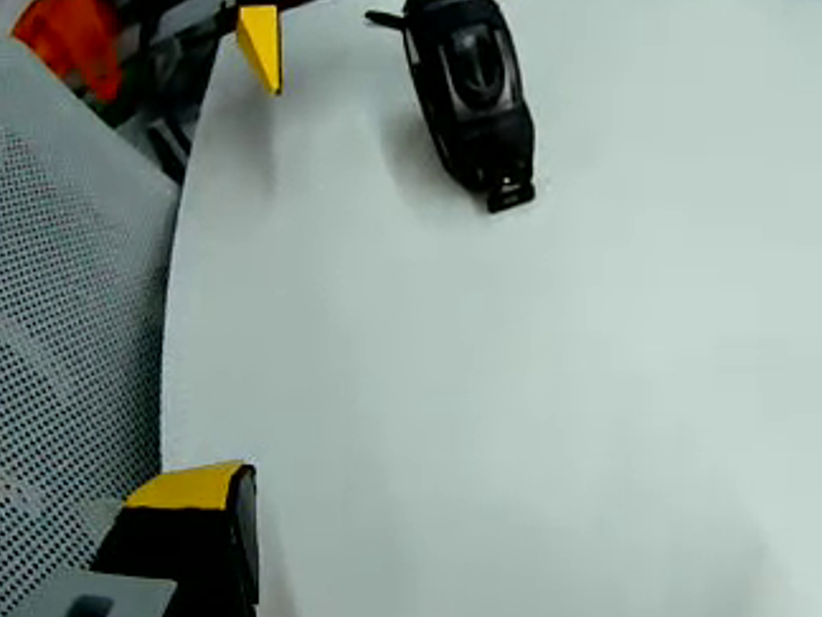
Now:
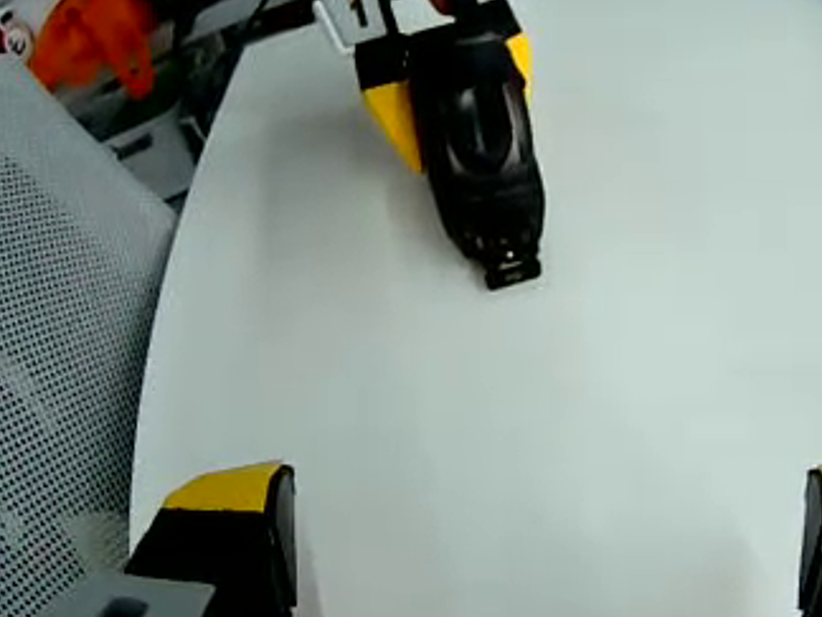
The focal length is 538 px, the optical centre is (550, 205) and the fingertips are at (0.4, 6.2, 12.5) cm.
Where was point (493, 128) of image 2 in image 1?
[489, 67]
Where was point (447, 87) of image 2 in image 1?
[447, 34]
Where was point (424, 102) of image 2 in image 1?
[426, 48]
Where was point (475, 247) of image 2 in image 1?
[475, 178]
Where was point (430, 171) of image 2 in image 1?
[428, 112]
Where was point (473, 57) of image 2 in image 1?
[463, 10]
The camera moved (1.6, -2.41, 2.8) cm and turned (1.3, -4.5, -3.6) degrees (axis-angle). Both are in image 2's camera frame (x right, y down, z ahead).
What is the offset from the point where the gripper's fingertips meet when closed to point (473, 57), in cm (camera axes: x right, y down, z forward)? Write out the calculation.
Match in image 1: (463, 10)
Lens distortion: small
Without the rotation = (463, 10) rotated by (-1.3, 4.5, 3.6) degrees = (518, 22)
Disparity in x = 518 - 473 = 45 px
Pixels from centre = 518 - 550 = -32 px
Depth = (focal length * move right - pixels from centre * move ahead) / disparity = (538 * 1.6 - (-32) * 2.8) / 45 = (860.8 - (-89.6)) / 45 = 950.4 / 45 = 21.1 cm
Right of the camera: about -3.2 cm
Down from the camera: about -6.0 cm
From the fingertips = (right, down, depth) - fingertips = (-3.2, -6.0, 21.1) - (0.4, 6.2, 12.5) = (-3.6, -12.2, 8.6) cm
Is that point where the fingertips would close? no
